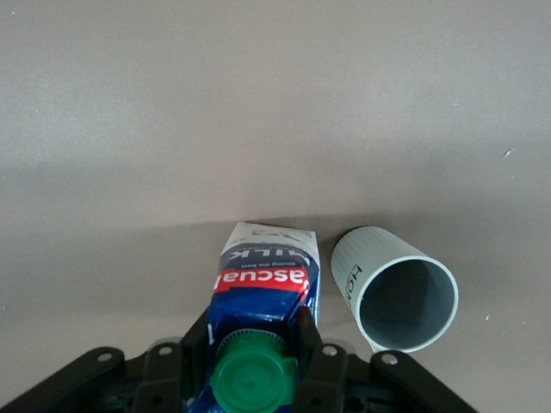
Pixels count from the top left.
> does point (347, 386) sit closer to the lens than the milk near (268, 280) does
Yes.
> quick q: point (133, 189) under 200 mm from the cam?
No.
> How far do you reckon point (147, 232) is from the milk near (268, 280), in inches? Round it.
~8 in
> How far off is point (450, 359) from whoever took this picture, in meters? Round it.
It's about 0.39 m away.
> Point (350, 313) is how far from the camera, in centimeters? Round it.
Somewhere near 36 cm.
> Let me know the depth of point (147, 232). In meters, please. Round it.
Estimated at 0.33 m.
